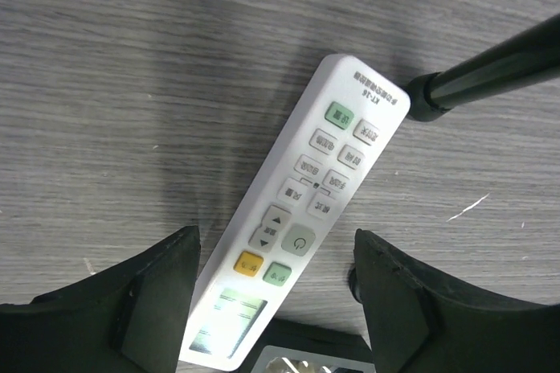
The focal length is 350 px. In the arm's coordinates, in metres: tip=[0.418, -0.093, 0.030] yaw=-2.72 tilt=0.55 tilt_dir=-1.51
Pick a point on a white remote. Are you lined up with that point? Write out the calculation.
White remote: pixel (351, 108)
Spot straight below the gripper: (274, 236)
Error right in the image ≈ 0.027 m
Error up in the image ≈ 0.054 m
Image right, in the arm's axes = (cos(yaw), sin(yaw)) = (cos(-2.72), sin(-2.72)) = (-0.912, -0.409)
Image up, in the arm's axes = (-sin(yaw), cos(yaw)) = (0.409, -0.912)
Move = error right × image right + error up × image up = 0.027 × (-0.912, -0.409) + 0.054 × (0.409, -0.912) = (-0.003, -0.060) m
Goal = tip + move = (0.418, -0.093) + (-0.003, -0.060) = (0.415, -0.153) m
Length of the move = √((-0.003)² + (-0.060)²) = 0.060 m
Lined up (within 0.02 m)? 0.060 ≥ 0.02, so no
